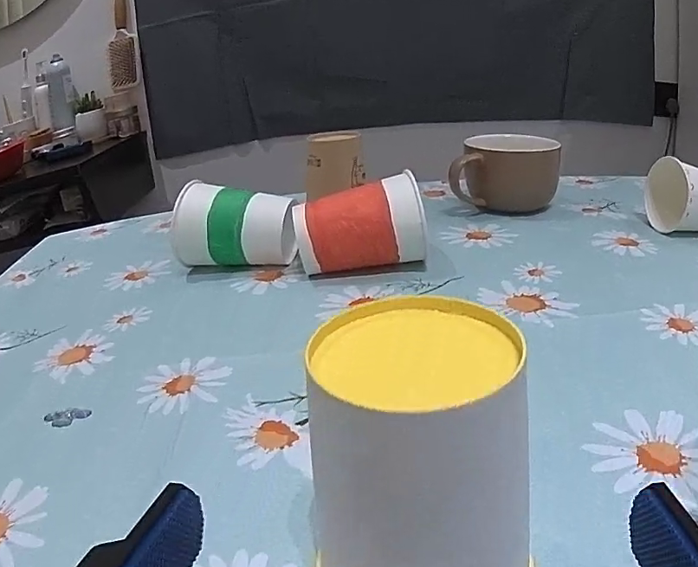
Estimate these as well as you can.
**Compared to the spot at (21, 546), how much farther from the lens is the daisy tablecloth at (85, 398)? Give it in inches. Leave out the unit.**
3.9

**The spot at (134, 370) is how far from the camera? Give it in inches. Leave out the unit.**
11.9

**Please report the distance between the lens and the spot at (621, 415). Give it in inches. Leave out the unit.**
8.6

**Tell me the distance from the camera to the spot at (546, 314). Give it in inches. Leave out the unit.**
12.4

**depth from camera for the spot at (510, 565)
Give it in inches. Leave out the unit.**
5.0

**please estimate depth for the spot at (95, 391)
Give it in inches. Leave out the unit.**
11.1

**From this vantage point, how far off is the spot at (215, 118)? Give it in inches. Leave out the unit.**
43.0

